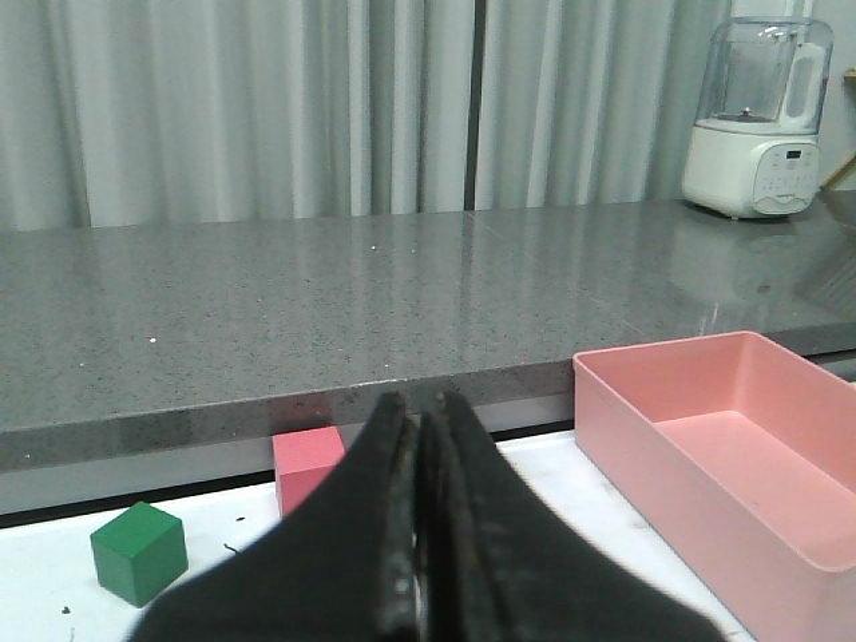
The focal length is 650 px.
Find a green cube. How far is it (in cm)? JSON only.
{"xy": [138, 549], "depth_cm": 48.9}
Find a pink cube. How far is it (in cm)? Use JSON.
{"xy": [308, 455], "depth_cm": 58.3}
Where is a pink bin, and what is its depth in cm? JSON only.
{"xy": [720, 434], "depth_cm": 73.3}
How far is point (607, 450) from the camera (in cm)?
63.8
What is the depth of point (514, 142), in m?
1.314
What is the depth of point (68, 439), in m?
0.565
